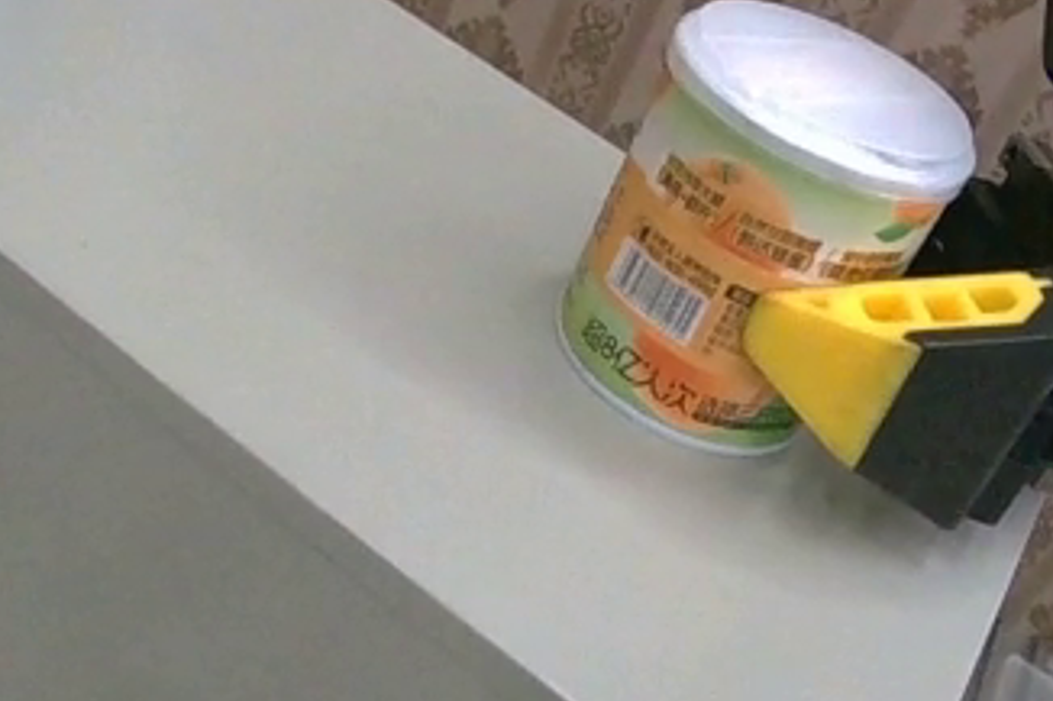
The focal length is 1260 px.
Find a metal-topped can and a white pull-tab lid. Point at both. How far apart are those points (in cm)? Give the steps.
Metal-topped can: pixel (796, 156), depth ≈ 26.5 cm
White pull-tab lid: pixel (809, 88), depth ≈ 27.8 cm
Gap across the image ≈ 1.8 cm
Depth gap = 27.8 - 26.5 = 1.3 cm
Total distance = sqrt(gap across the image^2 + depth gap^2) = sqrt(1.8^2 + 1.3^2) = 2.2 cm
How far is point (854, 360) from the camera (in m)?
0.27
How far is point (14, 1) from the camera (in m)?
0.36
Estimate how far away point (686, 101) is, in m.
0.28
